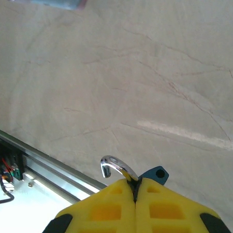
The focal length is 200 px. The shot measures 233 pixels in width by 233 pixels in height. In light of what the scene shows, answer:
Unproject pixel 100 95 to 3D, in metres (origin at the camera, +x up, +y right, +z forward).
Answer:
(0.025, -0.018, 0.237)

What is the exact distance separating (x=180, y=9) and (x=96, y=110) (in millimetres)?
141

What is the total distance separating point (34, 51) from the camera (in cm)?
30.2

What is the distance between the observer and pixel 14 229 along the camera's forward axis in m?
0.574

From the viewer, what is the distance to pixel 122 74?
21.0 centimetres

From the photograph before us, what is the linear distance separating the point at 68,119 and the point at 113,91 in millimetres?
97

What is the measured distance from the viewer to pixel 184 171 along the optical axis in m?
0.191

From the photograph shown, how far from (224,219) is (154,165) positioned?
3.12 inches

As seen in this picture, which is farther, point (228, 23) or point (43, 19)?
point (43, 19)

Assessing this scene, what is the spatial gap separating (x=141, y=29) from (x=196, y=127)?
10.1 cm

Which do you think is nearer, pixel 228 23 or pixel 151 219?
pixel 151 219

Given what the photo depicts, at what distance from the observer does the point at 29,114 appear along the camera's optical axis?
35.9 cm

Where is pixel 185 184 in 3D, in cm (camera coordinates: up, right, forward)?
(-6.6, 6.7, 19.3)

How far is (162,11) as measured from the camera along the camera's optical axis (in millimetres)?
167

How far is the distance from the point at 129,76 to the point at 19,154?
314 millimetres

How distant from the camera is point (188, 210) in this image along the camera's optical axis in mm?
63

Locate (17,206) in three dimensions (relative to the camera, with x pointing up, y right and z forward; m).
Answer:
(-0.218, -0.240, 0.512)

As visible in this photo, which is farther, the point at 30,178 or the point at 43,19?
the point at 30,178

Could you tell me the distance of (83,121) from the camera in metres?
0.269

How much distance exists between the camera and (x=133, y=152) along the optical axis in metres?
0.226

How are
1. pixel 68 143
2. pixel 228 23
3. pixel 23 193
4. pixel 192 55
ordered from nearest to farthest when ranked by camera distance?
1. pixel 228 23
2. pixel 192 55
3. pixel 68 143
4. pixel 23 193

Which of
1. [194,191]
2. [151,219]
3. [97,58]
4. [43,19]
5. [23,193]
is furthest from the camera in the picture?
[23,193]

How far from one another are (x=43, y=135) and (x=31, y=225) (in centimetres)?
27.2
